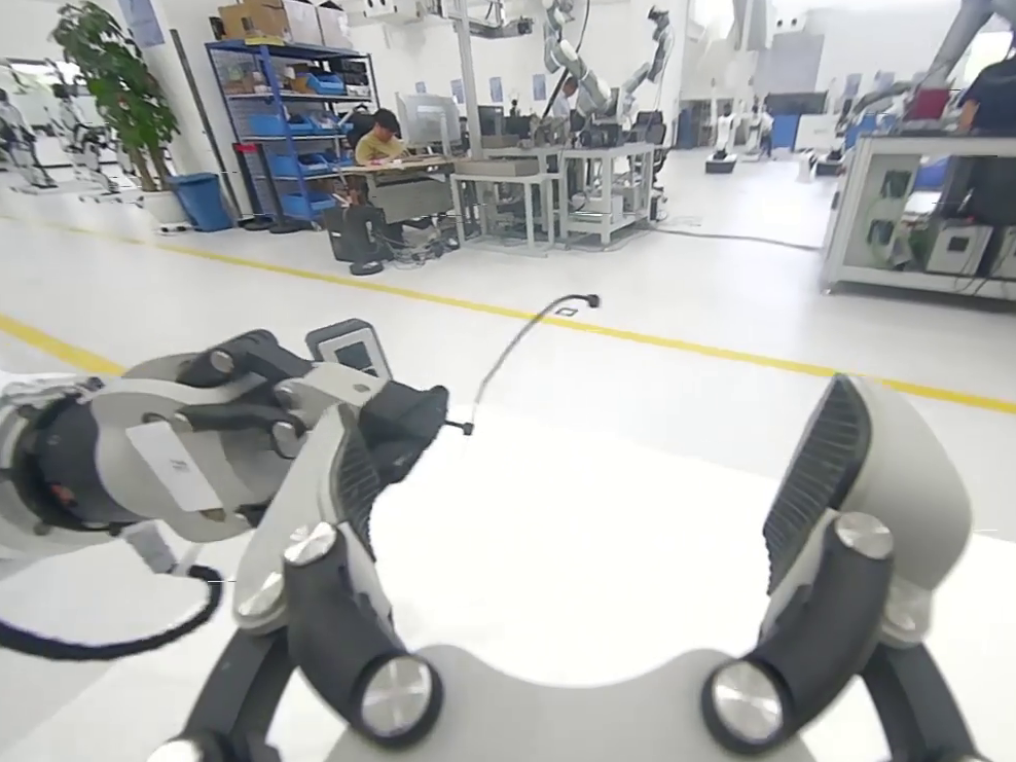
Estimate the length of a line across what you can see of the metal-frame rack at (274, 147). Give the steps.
Real span ≈ 142.7 cm
Edge pixels: (234, 142), (378, 101)
Apparent span = √((378 - 234)² + (142 - 101)²) = 150 px
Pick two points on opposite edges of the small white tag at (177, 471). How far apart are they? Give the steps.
Real span ≈ 3.8 cm
Edge pixels: (143, 423), (204, 510)
Apparent span = √((204 - 143)² + (510 - 423)²) = 106 px
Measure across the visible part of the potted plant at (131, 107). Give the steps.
Real span ≈ 54.7 cm
Edge pixels: (106, 122), (162, 91)
Apparent span = √((162 - 106)² + (122 - 91)²) = 64 px
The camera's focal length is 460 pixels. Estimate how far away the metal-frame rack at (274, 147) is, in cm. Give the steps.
Distance = focal length × real span / apparent span = 460 × 142.7 / 150 = 437.6 cm
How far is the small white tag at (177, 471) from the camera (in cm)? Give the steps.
Distance = focal length × real span / apparent span = 460 × 3.8 / 106 = 16.5 cm
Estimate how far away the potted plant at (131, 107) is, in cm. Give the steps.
Distance = focal length × real span / apparent span = 460 × 54.7 / 64 = 393.2 cm
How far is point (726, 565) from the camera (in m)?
0.458
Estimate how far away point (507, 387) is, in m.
2.087
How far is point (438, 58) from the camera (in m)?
5.146
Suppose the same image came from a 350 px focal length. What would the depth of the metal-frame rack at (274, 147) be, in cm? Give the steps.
Distance = focal length × real span / apparent span = 350 × 142.7 / 150 = 333.0 cm
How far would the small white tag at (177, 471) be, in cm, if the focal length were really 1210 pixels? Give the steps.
Distance = focal length × real span / apparent span = 1210 × 3.8 / 106 = 43.4 cm
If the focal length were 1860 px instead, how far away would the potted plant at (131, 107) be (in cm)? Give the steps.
Distance = focal length × real span / apparent span = 1860 × 54.7 / 64 = 1589.7 cm
